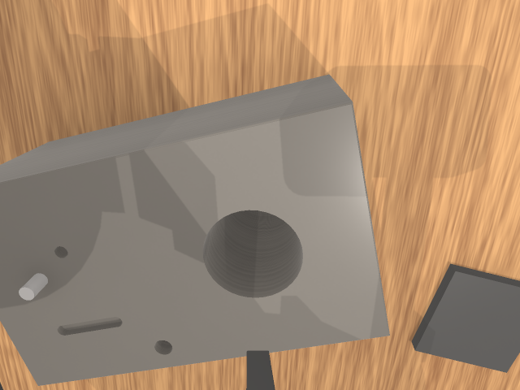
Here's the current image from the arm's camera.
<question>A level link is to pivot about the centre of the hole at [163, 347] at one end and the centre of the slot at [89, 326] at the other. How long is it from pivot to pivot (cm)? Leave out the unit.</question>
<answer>2.8</answer>
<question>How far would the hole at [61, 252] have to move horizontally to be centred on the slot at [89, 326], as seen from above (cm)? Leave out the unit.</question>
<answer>3.2</answer>
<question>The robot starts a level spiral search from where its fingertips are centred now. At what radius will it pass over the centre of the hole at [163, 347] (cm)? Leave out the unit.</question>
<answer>3.3</answer>
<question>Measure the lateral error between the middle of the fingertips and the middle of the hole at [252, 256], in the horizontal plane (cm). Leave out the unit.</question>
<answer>2.9</answer>
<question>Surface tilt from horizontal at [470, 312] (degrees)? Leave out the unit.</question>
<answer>0</answer>
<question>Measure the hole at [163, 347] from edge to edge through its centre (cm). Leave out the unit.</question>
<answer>0.7</answer>
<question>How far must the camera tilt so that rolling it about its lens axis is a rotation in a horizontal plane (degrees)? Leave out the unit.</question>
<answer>23</answer>
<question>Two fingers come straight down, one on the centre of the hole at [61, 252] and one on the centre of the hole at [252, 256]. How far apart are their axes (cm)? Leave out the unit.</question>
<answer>6.6</answer>
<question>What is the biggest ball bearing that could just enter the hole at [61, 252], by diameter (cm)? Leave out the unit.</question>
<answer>0.5</answer>
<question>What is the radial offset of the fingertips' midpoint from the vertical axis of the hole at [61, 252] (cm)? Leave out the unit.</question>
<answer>3.8</answer>
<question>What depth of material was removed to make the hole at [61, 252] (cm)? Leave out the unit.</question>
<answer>0.3</answer>
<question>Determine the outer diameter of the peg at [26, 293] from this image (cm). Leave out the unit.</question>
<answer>0.5</answer>
